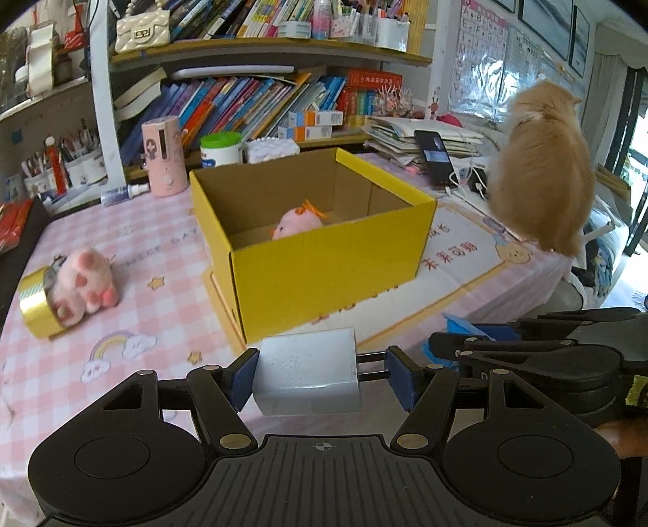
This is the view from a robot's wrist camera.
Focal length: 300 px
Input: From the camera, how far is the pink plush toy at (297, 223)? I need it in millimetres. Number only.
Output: 407
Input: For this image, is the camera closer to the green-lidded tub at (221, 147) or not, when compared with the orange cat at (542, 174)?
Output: no
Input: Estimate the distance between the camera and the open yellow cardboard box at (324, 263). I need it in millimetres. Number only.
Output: 290
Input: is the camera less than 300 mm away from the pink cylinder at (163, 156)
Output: no
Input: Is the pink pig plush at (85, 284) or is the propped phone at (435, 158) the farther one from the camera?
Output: propped phone
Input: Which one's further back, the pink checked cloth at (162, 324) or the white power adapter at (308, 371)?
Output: pink checked cloth
